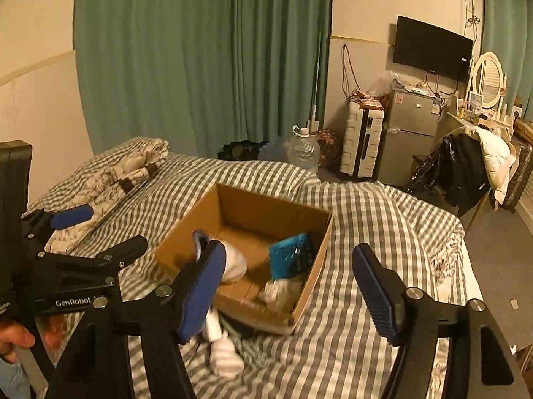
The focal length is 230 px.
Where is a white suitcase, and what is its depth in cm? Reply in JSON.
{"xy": [364, 122], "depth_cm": 160.1}
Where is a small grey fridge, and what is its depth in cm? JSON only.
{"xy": [415, 113], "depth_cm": 150.8}
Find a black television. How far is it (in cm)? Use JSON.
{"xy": [430, 48], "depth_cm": 144.2}
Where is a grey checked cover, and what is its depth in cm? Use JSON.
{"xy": [326, 372], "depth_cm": 21.4}
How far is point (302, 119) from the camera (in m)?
2.212
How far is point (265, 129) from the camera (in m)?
2.341
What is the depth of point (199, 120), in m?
1.698
